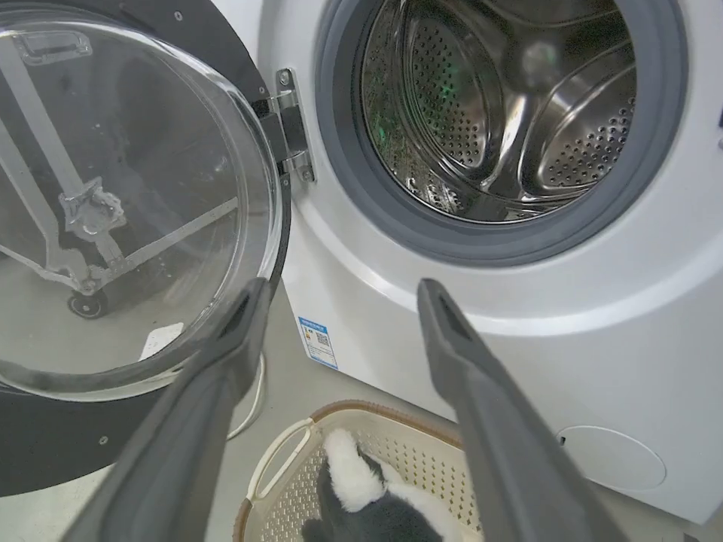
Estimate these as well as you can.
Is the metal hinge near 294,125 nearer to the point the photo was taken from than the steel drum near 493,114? yes
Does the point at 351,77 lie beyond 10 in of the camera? yes
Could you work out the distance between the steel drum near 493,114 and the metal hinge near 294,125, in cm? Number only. 40.4
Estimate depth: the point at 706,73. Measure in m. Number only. 0.248
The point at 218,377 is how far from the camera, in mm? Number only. 76
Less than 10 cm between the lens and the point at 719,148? no
